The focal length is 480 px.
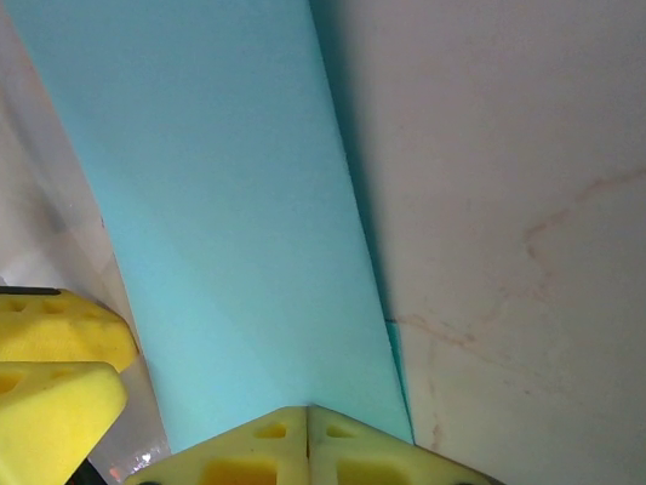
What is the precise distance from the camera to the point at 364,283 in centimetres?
6.8

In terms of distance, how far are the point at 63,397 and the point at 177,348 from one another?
0.032m

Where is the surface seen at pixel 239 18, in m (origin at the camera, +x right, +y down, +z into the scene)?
(-0.012, -0.031, 0.066)

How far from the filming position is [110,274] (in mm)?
155

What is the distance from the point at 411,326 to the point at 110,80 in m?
0.080

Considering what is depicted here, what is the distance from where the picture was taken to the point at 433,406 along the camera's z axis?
0.070 metres

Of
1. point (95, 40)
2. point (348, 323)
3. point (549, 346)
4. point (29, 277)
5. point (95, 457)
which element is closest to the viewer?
point (549, 346)

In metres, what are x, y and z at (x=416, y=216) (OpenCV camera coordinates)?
(0.011, -0.003, 0.060)

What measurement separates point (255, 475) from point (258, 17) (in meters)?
0.066

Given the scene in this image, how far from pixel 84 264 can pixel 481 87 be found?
16.4 centimetres

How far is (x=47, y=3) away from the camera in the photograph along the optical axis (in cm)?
10.8

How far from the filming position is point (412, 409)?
7.3cm

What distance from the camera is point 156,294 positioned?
126 mm

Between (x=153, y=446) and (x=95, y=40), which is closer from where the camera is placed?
(x=95, y=40)

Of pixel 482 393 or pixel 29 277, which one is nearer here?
pixel 482 393

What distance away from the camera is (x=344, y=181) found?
6.4 cm

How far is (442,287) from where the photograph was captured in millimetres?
61

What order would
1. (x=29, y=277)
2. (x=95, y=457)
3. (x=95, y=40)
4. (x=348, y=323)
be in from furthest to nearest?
(x=95, y=457) > (x=29, y=277) > (x=95, y=40) > (x=348, y=323)

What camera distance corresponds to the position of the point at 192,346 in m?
0.122

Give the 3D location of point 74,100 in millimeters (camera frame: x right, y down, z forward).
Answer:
(-62, -35, 116)

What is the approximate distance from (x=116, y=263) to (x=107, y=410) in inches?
1.70

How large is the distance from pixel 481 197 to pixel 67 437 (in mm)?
124

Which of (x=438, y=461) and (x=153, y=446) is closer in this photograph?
(x=438, y=461)
